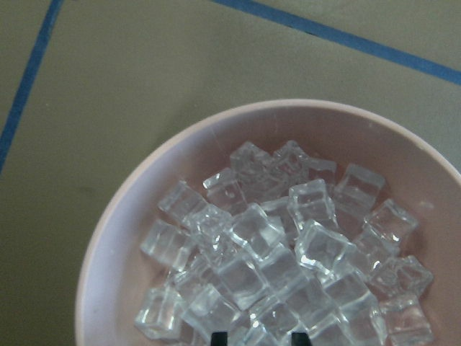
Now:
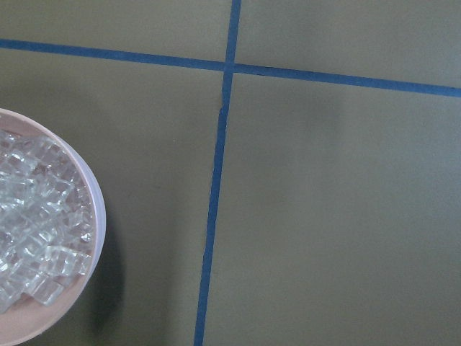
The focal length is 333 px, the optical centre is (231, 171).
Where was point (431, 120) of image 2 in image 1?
out of view
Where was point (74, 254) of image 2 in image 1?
out of view
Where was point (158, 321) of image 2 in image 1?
out of view
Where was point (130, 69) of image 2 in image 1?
[443, 91]
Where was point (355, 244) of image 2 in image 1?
out of view
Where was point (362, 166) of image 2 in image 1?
out of view
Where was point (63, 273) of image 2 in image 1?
out of view
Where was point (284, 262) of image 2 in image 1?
out of view
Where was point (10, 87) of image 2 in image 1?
[268, 77]
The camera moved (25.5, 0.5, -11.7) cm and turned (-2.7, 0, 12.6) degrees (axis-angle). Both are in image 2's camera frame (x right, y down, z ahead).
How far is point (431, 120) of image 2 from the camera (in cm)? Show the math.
In image 1: out of view, so can't triangulate
Estimated depth ≈ 36.8 cm
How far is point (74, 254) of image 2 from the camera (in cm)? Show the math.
In image 1: out of view, so can't triangulate
Estimated depth ≈ 31.5 cm
